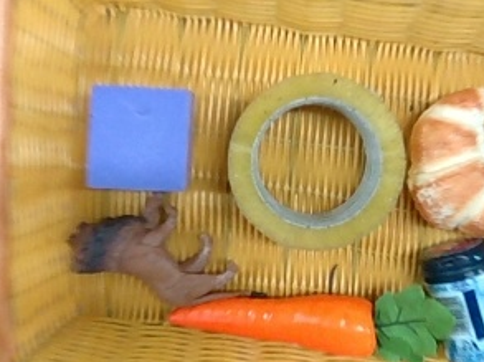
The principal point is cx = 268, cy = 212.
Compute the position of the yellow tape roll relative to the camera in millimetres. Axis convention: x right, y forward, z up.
(43, 409, -9)
